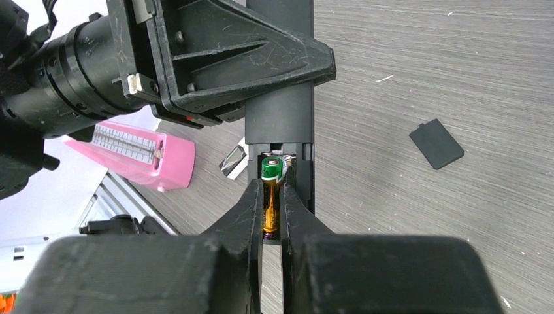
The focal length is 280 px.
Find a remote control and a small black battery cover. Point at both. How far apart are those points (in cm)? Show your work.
Remote control: pixel (279, 121), depth ≈ 14.9 cm
Small black battery cover: pixel (436, 143), depth ≈ 34.4 cm
Gap in the image plane ≈ 19.3 cm
Depth gap = 34.4 − 14.9 = 19.5 cm
Total distance = √(gap in the image plane² + depth gap²) = √(19.3² + 19.5²) = 27.4 cm
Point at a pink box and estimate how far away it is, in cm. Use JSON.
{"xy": [140, 154], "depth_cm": 47.5}
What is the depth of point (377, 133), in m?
0.39
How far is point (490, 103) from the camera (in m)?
0.33
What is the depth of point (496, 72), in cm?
34.0
